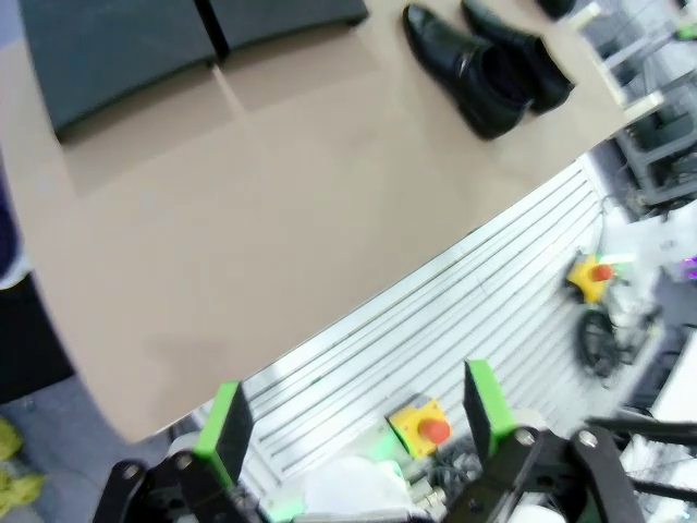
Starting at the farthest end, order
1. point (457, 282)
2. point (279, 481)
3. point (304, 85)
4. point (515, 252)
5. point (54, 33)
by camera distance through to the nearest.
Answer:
1. point (515, 252)
2. point (457, 282)
3. point (279, 481)
4. point (304, 85)
5. point (54, 33)

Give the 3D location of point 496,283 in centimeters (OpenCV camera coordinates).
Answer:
(27.6, 3.1, 72.0)

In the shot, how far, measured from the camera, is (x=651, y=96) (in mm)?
995

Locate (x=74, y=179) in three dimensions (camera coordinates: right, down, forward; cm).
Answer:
(-32.9, -10.6, 38.3)

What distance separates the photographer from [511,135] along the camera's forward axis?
61.1 cm

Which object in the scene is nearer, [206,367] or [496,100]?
[206,367]

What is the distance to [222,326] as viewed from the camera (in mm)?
422

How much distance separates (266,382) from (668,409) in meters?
0.970

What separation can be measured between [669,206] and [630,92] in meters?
0.927

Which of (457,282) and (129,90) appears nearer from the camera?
(129,90)

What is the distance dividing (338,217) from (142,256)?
239 millimetres

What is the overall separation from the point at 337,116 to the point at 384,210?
145 mm

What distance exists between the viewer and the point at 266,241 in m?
0.453

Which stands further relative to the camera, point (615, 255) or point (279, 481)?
point (615, 255)

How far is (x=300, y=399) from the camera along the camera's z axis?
0.575 meters

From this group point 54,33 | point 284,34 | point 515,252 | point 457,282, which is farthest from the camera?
point 515,252

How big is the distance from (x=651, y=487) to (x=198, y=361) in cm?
86.3

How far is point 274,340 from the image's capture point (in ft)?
1.440

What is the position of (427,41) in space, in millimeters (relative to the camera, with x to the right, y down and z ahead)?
(120, -354, 545)

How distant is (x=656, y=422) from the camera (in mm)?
464

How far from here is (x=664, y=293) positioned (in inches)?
84.40

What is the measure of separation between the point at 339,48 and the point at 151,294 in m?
0.428

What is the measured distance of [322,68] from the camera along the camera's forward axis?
51.2 cm
